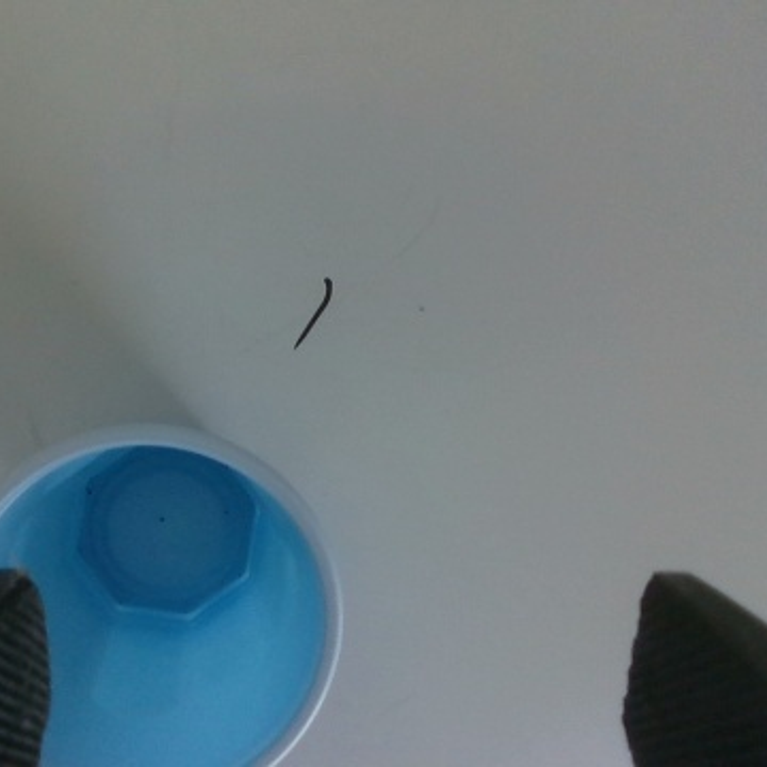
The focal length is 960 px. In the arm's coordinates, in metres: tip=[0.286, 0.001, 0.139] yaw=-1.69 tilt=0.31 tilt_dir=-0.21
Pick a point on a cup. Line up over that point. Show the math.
Cup: at (167, 593)
Going straight down, the gripper lands at: (301, 478)
Error right in the picture ≈ -0.035 m
Error up in the picture ≈ -0.029 m
Picture right, in the arm's axes = (cos(yaw), sin(yaw)) = (cos(-1.69), sin(-1.69)) = (-0.119, -0.993)
Picture up, in the arm's axes = (-sin(yaw), cos(yaw)) = (0.993, -0.119)
Move = error right * picture right + error up * picture up = -0.035 * (-0.119, -0.993) + (-0.029) * (0.993, -0.119) = (-0.025, 0.038) m
Target = tip + move = (0.286, 0.001) + (-0.025, 0.038) = (0.261, 0.039) m
Length of the move = sqrt((-0.025)^2 + 0.038^2) = 0.045 m
Lined up before moving (within 0.02 m)? 0.045 >= 0.02, so no
